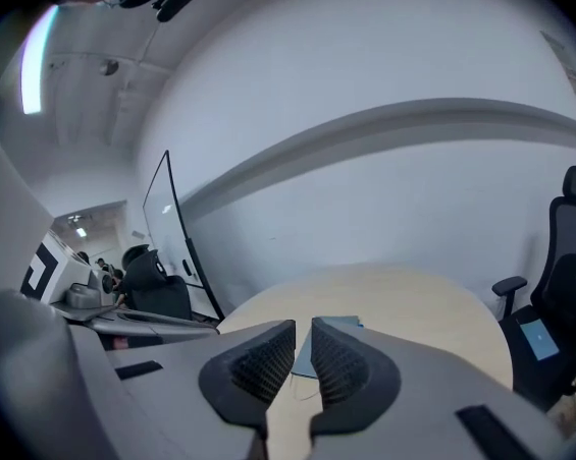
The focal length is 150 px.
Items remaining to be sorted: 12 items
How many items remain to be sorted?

There are 12 items remaining to be sorted.

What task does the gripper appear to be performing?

The gripper appears to be reaching towards a flat blue-grey item on the table.

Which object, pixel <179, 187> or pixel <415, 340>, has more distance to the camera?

pixel <179, 187>

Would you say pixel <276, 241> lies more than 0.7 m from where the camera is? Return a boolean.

True

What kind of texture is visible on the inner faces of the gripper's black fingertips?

A ridged, grid-like texture

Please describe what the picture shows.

A wide-angle view shows a two-fingered gripper over a pale rounded table in a white-walled room, with a black office chair to the right and a whiteboard to the left.

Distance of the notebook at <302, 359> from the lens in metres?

0.330

